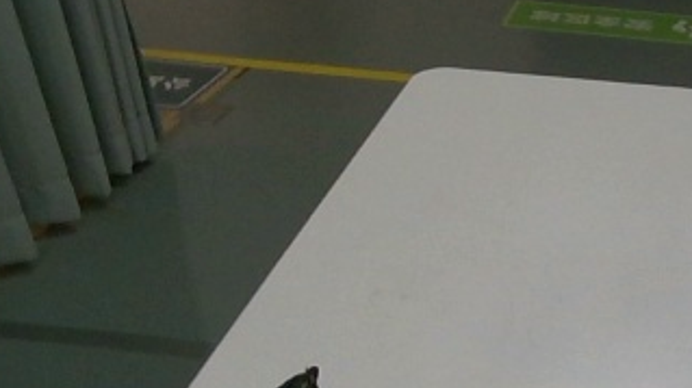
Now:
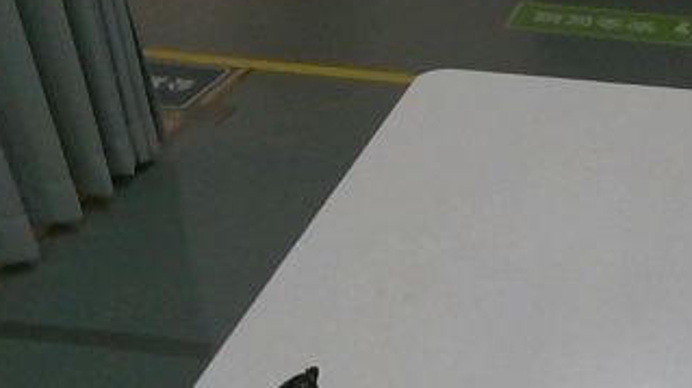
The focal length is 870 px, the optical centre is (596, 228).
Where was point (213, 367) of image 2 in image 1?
[209, 368]
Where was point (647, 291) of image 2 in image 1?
[644, 290]
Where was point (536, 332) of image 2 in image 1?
[533, 332]
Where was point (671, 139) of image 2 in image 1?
[668, 138]
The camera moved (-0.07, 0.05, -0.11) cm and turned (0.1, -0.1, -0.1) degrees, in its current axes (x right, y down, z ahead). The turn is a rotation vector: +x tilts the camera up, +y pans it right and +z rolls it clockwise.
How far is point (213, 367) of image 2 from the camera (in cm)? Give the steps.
Same point in image 1: (209, 368)
Lens distortion: small
Without the rotation = (209, 368) rotated by (-0.1, 0.1, 0.1) degrees = (210, 369)
Parallax in x = 210 - 213 = -3 px, too small to triangulate
Depth by eye: about 42.2 cm
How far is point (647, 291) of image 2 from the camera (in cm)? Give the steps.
Same point in image 1: (644, 290)
Lens distortion: small
Without the rotation = (644, 290) rotated by (-0.1, 0.1, 0.1) degrees = (645, 292)
Parallax in x = 645 - 647 = -2 px, too small to triangulate
Depth by eye: about 49.7 cm
